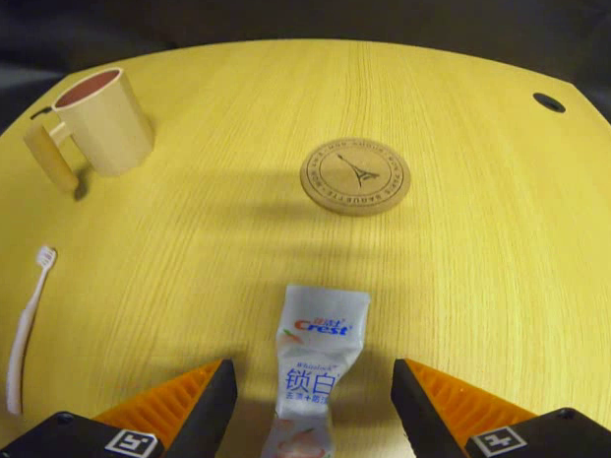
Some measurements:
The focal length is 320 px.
Prompt: In the camera image, is it false that the white toothpaste tube seen at (302, 425) isn't on the cup seen at (105, 122)'s right?
Response: yes

Prompt: Would an on-camera flash light the white toothpaste tube seen at (302, 425) less strongly than the cup seen at (105, 122)?
Response: no

Prompt: Would rotating the camera to the right push the cup seen at (105, 122) further from the centre of view?
Response: yes

Prompt: A robot must reject the incorrect claim about distance to the camera. Which does it reject: the cup seen at (105, 122) is nearer or the white toothpaste tube seen at (302, 425) is nearer?
Response: the cup is nearer

Prompt: Which way does the toothbrush seen at (44, 253) slide in the picture if it's pulled away from the white toothpaste tube seen at (302, 425), right or left?
Response: left

